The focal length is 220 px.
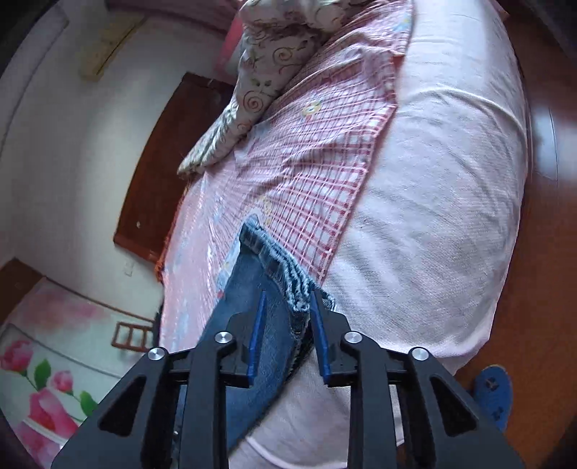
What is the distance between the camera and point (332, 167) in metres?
0.174

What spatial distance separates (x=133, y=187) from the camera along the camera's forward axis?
5.372 feet

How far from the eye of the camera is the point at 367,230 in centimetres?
13.1

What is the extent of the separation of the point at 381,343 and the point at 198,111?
2.154 metres

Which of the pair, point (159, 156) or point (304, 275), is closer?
point (304, 275)

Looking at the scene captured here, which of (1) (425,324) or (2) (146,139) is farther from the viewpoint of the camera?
(2) (146,139)

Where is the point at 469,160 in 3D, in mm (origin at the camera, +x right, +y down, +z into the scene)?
(97, -44, 84)

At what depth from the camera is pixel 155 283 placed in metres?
1.994

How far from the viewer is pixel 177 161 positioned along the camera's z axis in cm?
170.4

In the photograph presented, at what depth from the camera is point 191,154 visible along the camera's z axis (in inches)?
54.04

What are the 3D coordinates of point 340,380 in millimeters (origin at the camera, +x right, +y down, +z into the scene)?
(18, 47, 64)

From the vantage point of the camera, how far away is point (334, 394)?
11.2cm

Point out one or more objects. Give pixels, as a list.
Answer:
- frayed hem (289,274)

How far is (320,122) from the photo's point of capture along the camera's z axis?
217 mm

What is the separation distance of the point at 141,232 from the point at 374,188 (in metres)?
2.148

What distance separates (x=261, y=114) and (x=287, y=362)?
1.684 feet

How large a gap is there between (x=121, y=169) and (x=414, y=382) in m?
2.319

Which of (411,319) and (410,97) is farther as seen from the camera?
(410,97)
